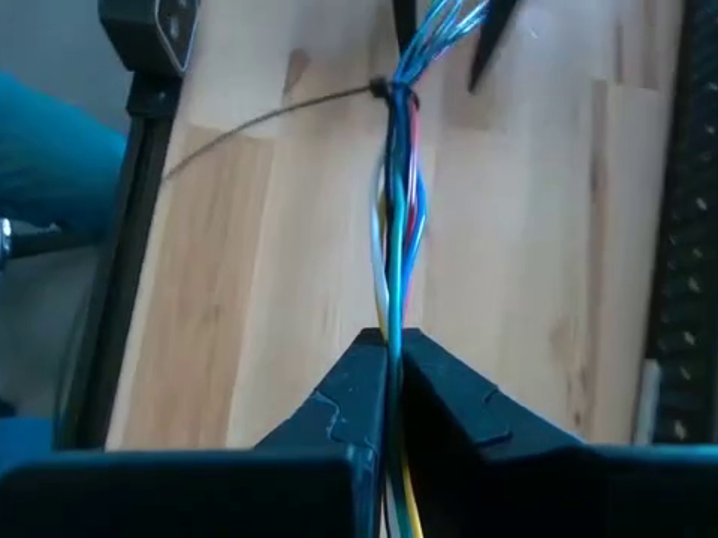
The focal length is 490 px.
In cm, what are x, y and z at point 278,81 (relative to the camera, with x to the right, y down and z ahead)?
(-4.4, -10.3, 26.4)

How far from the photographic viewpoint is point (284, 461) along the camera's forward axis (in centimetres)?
3.4

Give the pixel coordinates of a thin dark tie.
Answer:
(388, 93)

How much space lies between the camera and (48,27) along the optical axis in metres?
1.127

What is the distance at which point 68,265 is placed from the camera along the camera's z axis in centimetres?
103.9

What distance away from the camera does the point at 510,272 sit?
0.261 metres

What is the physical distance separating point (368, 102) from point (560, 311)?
154 millimetres

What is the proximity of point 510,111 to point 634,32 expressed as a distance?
0.340ft

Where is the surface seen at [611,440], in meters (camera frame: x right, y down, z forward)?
(0.130, 0.089, 0.251)

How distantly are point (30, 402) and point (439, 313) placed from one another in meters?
1.066

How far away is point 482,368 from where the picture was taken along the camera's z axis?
249 mm

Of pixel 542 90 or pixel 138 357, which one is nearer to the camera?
pixel 138 357

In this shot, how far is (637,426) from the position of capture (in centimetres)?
25.4

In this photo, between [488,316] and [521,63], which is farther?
[521,63]

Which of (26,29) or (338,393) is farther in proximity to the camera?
(26,29)

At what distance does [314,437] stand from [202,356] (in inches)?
7.35

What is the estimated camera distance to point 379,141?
0.265 metres

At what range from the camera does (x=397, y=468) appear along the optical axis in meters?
0.092

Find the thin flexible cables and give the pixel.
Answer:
(397, 224)
